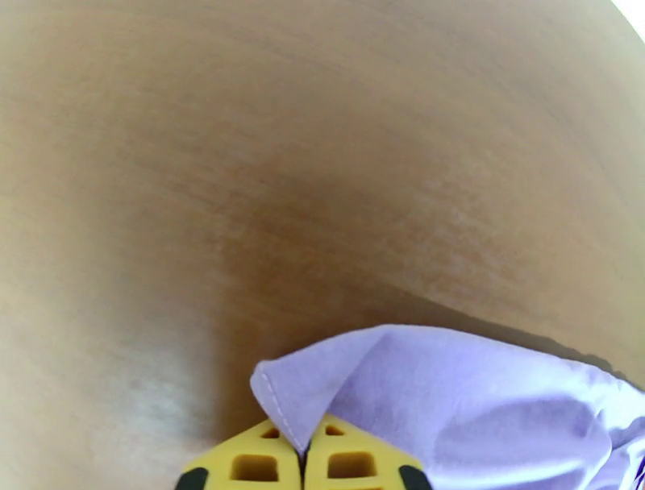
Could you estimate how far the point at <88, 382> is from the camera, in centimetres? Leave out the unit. 8.4
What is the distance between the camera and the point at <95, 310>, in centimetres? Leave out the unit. 8.2
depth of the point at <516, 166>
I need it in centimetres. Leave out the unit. 9.1
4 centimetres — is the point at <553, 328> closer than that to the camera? No
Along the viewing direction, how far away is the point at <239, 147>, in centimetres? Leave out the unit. 8.3
